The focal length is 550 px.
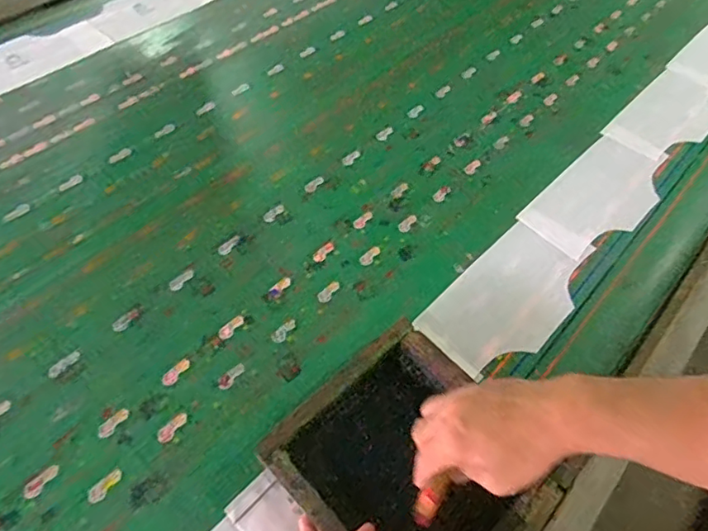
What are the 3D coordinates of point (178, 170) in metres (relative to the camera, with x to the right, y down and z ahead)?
(-0.262, -0.148, 0.877)

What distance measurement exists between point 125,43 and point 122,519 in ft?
2.843

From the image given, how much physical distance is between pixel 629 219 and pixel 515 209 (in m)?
0.184

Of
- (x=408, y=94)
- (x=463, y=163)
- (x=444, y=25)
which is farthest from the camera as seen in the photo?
(x=444, y=25)

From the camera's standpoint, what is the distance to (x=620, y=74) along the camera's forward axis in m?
0.967

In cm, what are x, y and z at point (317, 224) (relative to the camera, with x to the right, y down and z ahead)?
(-4.7, -6.0, 78.7)

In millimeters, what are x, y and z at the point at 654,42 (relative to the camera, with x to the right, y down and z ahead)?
(626, -464, 1041)

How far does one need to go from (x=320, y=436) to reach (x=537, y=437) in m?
0.244

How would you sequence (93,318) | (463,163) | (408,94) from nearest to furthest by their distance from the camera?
(93,318), (463,163), (408,94)

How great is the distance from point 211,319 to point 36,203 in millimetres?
335

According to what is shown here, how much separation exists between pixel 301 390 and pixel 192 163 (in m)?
0.418

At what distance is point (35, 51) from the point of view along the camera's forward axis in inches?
42.18

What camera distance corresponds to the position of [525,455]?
42.4cm

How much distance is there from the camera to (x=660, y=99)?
0.957m

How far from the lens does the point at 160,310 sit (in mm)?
725

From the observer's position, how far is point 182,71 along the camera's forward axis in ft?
3.332

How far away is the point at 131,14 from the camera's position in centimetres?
114.6

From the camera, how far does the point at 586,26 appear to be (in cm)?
103.9

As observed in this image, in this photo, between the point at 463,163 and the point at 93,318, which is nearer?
the point at 93,318

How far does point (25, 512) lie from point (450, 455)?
1.413 feet

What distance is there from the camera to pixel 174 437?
0.636m

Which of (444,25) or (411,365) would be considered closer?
(411,365)

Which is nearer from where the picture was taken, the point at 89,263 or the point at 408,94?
the point at 89,263
